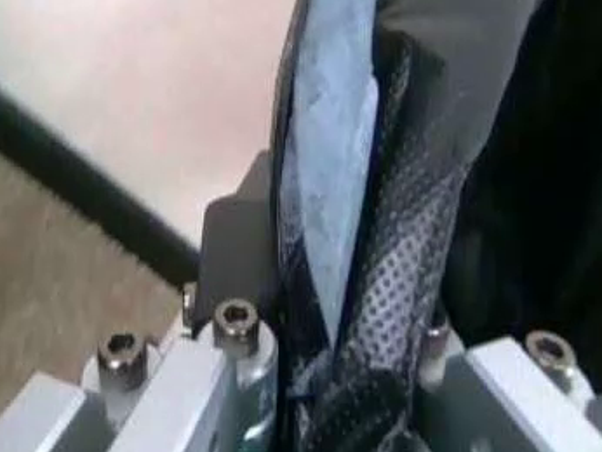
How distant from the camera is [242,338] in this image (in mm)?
92

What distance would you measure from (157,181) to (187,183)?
26 mm

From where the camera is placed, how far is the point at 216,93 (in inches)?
16.46

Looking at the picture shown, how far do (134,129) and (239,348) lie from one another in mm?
378

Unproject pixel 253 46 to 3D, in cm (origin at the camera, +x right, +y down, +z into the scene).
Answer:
(-3.4, -9.5, 39.2)

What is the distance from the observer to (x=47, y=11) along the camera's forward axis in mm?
382

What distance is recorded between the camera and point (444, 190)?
9.6 cm

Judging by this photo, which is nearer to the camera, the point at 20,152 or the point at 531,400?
the point at 531,400

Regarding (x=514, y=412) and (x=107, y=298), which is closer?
(x=514, y=412)

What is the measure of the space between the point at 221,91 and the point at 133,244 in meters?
0.164

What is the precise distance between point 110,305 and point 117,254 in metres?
0.037

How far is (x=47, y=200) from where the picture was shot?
18.76 inches

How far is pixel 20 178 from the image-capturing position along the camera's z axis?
464 millimetres

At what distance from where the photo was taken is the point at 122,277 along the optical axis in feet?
1.675

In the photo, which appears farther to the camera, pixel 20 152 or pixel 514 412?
pixel 20 152

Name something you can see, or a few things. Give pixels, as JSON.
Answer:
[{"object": "bag", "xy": [390, 239]}]

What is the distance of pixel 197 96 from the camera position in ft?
1.379

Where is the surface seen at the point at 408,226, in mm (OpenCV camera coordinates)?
(17, 0, 95)
